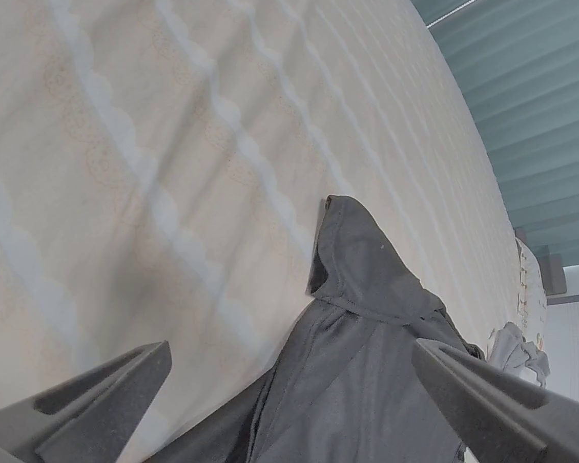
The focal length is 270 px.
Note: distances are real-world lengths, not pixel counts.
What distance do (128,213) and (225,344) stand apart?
0.089m

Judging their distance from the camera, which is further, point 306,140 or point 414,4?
point 414,4

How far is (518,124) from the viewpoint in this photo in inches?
43.04

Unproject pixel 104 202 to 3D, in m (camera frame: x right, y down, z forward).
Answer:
(-0.094, -0.014, 0.117)

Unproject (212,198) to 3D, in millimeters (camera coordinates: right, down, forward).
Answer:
(-47, -20, 157)

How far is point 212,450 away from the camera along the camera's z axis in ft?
0.402

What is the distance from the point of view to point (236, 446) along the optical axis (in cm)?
13.1

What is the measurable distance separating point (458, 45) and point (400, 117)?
128.4 cm

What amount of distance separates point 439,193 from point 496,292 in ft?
1.480

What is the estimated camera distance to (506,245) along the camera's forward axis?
887mm

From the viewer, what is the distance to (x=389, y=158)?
312 millimetres

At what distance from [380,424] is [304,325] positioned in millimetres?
146

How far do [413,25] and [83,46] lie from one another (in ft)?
3.152

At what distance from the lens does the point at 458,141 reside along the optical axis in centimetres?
61.1

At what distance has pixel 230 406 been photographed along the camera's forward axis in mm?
135

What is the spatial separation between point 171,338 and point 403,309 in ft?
0.692

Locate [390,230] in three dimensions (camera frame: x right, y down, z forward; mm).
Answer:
(110, -1, 280)

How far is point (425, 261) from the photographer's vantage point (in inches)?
12.84

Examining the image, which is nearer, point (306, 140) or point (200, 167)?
point (200, 167)

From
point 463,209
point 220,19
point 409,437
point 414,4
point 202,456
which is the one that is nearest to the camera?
point 202,456

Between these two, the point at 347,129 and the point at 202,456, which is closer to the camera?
the point at 202,456

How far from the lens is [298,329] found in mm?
177

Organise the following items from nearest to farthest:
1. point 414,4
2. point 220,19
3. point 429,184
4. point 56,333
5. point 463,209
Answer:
point 56,333 → point 220,19 → point 429,184 → point 463,209 → point 414,4
